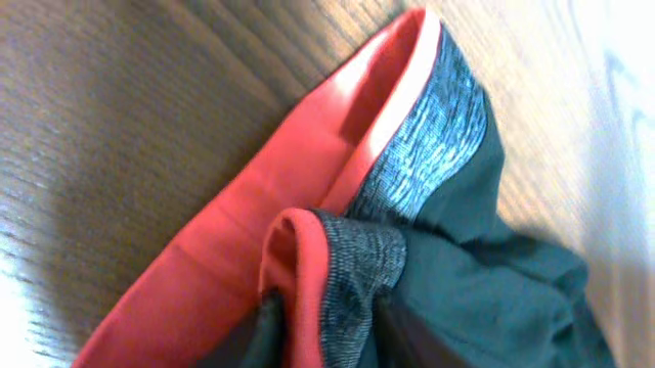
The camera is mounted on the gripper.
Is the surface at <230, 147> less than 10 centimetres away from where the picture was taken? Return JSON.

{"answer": false}

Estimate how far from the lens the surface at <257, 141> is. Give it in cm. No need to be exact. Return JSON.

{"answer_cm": 14}

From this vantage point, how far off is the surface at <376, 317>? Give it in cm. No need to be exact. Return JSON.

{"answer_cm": 8}

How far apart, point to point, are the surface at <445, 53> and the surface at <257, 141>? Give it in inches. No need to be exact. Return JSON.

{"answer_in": 4}

